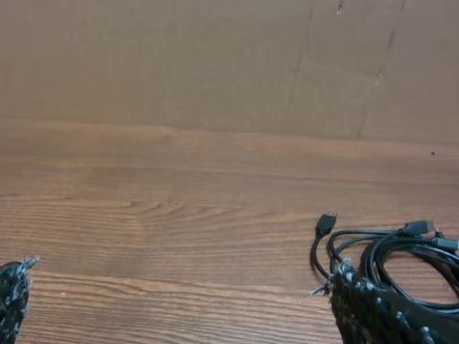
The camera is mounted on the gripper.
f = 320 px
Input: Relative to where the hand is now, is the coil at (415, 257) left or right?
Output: Looks like right.
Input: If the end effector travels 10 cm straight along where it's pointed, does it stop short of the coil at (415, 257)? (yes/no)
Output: Yes
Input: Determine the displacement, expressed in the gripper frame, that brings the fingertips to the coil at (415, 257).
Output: It's 25.3 cm to the right, 16.3 cm down and 19.3 cm forward in the gripper's frame.
